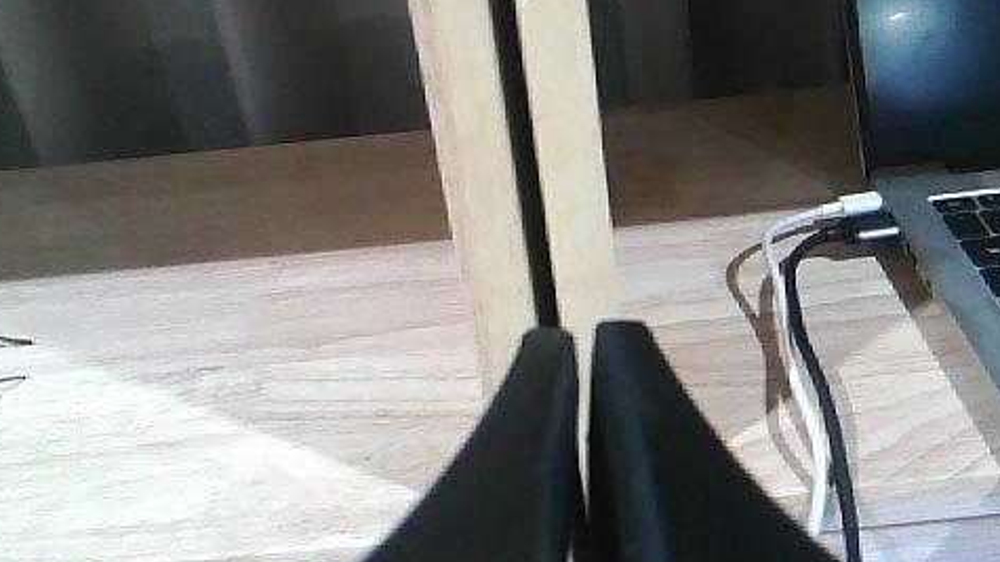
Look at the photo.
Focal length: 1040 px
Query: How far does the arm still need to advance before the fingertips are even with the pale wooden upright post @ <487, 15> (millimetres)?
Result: 125
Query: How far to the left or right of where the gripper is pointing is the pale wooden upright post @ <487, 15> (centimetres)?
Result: 2.0 to the left
